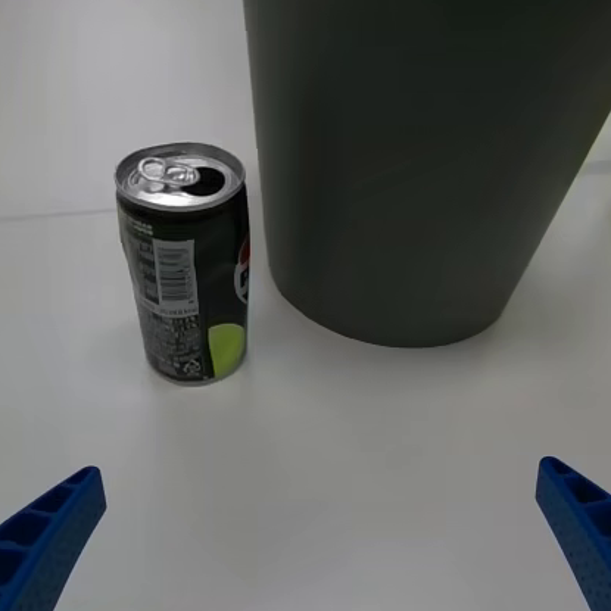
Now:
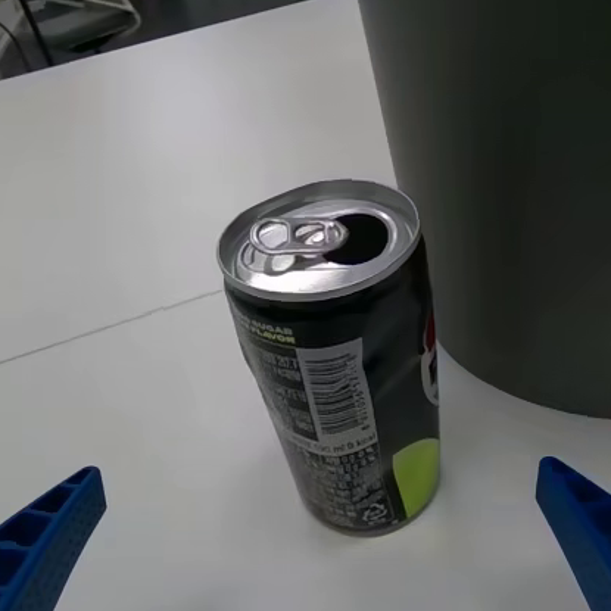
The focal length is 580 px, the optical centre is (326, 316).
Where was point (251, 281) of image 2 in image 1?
[133, 194]
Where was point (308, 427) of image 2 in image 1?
[154, 294]
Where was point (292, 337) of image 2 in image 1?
[151, 231]
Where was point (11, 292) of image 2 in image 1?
out of view
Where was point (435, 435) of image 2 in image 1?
[241, 324]
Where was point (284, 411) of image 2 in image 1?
[141, 282]
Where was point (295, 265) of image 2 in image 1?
[163, 190]
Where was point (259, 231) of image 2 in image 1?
[145, 165]
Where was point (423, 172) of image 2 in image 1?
[268, 152]
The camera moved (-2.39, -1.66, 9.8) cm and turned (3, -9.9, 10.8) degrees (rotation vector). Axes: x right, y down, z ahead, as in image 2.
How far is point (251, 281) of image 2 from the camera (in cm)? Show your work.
Match in image 1: (133, 194)
Lens distortion: small
Corrected for the turn = (133, 194) rotated by (-3, 9.9, -10.8) degrees = (224, 257)
Parallax in x = 224 - 251 = -27 px
Pixels from centre = 224 - 326 = -102 px
Depth = (focal length · move right - pixels from centre · move ahead) / parallax = (580 · (-2.39) - (-102) · 9.8) / (-27) = (-1386.2 - (-999.6)) / (-27) = -386.6 / (-27) = 14.3 cm
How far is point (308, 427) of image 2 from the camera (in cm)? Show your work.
Match in image 1: (154, 294)
Lens distortion: small
Corrected for the turn = (154, 294) rotated by (-3, 9.9, -10.8) degrees = (260, 347)
Parallax in y = 347 - 427 = -80 px
Pixels from centre = 347 - 316 = 31 px
Depth = (focal length · move down - pixels from centre · move ahead) / parallax = (580 · (-1.66) - 31 · 9.8) / (-80) = (-962.8 - 303.8) / (-80) = -1266.6 / (-80) = 15.8 cm
